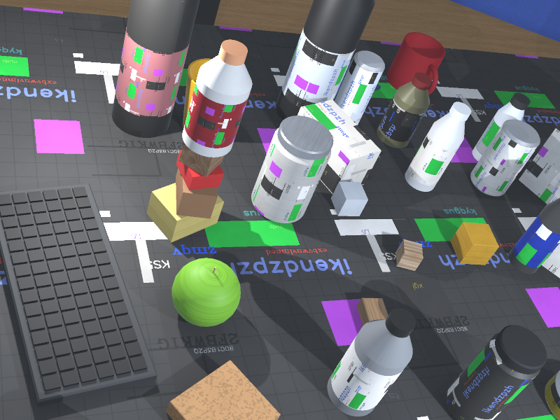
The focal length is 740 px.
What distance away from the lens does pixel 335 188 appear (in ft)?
3.675

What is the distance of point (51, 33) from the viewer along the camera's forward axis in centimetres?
121.3

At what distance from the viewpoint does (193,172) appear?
0.924m

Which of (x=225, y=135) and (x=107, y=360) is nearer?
(x=107, y=360)

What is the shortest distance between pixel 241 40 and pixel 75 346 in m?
0.731

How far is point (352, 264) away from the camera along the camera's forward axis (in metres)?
1.052

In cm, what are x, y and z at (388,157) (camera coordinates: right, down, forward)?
(18.2, -8.8, 124.8)

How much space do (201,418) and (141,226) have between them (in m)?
0.296

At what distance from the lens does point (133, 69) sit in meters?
1.026

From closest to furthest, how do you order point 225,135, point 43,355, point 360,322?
point 43,355 < point 225,135 < point 360,322

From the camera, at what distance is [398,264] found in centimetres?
107.2

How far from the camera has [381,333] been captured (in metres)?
0.805

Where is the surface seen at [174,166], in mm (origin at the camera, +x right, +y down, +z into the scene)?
(-154, -63, 1082)

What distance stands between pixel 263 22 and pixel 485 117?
161.8cm

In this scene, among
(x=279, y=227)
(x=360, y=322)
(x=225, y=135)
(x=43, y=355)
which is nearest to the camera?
(x=43, y=355)

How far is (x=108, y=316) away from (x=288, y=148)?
31.5 cm

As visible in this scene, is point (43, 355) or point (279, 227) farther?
point (279, 227)

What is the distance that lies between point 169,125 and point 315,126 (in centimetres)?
25.5

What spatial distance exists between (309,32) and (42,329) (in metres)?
0.591

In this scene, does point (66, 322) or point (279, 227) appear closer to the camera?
point (66, 322)

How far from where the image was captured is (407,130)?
1246 millimetres

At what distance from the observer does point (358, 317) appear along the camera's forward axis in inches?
38.86

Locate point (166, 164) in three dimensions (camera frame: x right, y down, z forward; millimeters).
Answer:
(-166, -66, 1080)
